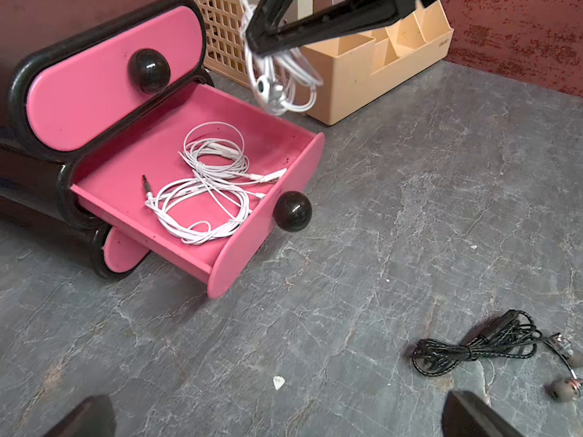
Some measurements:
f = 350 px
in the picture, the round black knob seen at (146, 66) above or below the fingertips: above
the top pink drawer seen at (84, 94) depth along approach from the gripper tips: 18 centimeters
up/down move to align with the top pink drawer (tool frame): up: 5 centimeters
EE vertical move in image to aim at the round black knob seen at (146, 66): up
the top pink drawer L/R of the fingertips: left
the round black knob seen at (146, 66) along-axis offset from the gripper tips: 21 centimeters
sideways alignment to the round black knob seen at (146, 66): left: 10 centimeters
